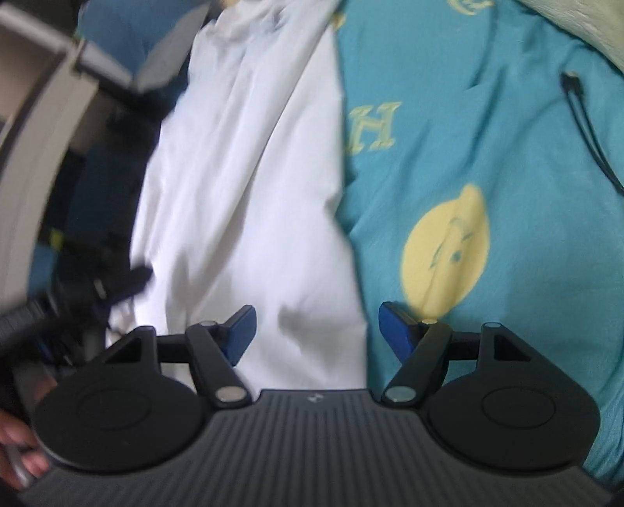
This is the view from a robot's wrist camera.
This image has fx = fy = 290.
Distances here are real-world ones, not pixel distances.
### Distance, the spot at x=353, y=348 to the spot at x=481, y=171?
0.131 m

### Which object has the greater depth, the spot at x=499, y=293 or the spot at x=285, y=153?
The spot at x=285, y=153

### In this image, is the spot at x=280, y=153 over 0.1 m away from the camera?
Yes

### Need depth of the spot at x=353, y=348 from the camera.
0.163 m

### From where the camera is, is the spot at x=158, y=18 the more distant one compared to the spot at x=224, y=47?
Yes

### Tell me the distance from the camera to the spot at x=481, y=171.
0.151 m

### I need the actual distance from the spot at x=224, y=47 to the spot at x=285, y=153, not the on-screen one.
0.346 m

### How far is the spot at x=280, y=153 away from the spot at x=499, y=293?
0.203 m

